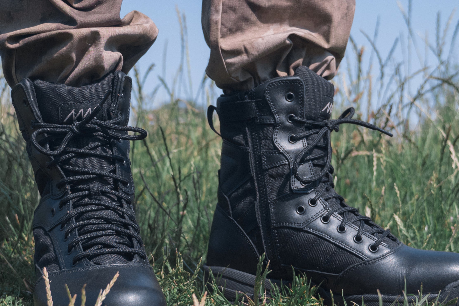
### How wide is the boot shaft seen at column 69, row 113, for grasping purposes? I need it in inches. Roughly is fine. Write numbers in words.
Four inches.

